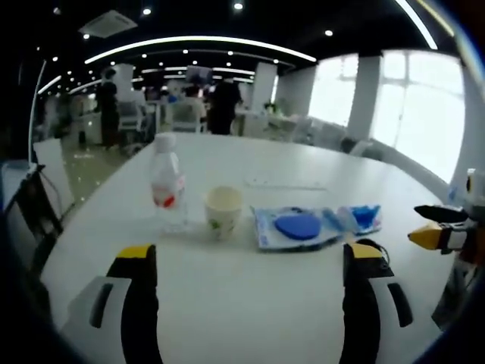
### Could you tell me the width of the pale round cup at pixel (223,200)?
approximately 0.055 m

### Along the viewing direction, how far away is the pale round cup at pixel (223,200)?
approximately 0.277 m

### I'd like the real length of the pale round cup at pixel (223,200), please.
approximately 0.095 m

